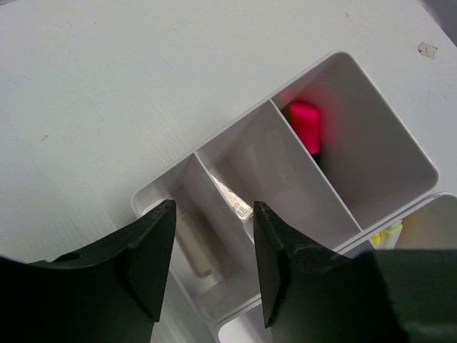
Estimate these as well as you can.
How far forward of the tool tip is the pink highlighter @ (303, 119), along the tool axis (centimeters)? About 7.4 cm, forward only.
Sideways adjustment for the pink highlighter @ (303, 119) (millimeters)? 62 mm right, approximately.
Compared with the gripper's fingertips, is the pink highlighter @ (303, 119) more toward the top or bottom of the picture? The pink highlighter @ (303, 119) is nearer the top of the picture than the gripper's fingertips.
